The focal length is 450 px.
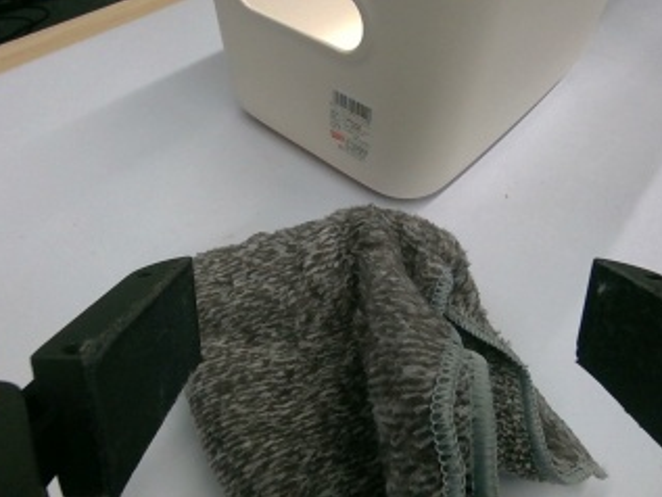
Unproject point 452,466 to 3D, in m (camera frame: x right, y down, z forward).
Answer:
(0.027, 0.048, 0.098)

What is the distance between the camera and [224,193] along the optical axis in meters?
0.276

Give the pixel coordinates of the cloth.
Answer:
(356, 343)

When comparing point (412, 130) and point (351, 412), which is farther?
point (412, 130)

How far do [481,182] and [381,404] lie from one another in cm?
20.3

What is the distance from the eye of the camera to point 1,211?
266 millimetres

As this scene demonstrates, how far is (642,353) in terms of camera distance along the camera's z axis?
0.263 ft

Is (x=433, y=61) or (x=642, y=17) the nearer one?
(x=433, y=61)

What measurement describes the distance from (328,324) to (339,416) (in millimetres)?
35

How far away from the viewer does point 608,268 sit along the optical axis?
3.46 inches

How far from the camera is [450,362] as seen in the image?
111 millimetres

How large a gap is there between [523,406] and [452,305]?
0.044 meters

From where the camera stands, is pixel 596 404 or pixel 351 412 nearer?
pixel 351 412

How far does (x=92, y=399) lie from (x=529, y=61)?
0.925 feet

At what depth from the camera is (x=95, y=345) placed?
65mm

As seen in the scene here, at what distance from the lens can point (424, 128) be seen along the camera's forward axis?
22.5cm

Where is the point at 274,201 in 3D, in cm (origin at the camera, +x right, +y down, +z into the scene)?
(-3.3, -2.8, 27.1)

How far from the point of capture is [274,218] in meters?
0.263

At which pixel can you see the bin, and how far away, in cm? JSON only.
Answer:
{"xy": [408, 92], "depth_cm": 20.8}
